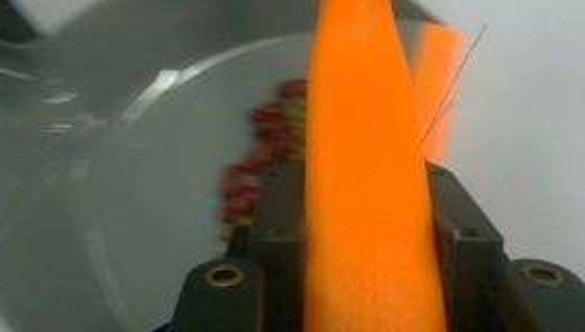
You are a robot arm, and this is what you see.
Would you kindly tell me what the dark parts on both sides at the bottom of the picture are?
The gripper's jaws
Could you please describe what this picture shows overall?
A dark gripper is holding a bright orange object that runs up the middle of the view. Behind it is a shiny, greyish round dish or pan containing a cluster of small dark red and yellowish pieces. A plain pale surface fills the right side.
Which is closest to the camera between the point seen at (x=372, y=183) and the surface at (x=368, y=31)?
Closer: the point seen at (x=372, y=183)
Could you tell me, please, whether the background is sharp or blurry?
It's blurry
